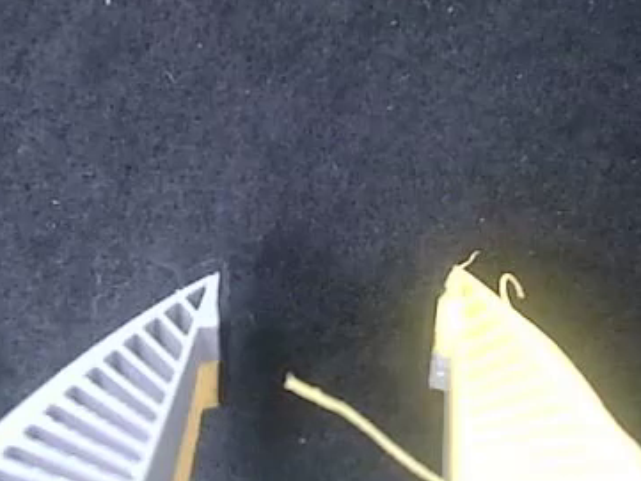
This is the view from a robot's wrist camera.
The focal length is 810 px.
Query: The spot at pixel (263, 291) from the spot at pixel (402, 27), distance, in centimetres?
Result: Straight line: 5.3cm.
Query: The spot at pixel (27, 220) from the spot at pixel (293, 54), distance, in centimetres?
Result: Straight line: 5.5cm.
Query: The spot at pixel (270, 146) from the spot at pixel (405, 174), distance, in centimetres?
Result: Straight line: 2.4cm.
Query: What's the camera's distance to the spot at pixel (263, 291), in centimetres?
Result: It's about 14.3cm away.
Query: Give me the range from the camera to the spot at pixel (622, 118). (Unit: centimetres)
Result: It's 14.2cm away.
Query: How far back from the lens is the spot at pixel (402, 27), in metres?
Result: Around 0.141m.
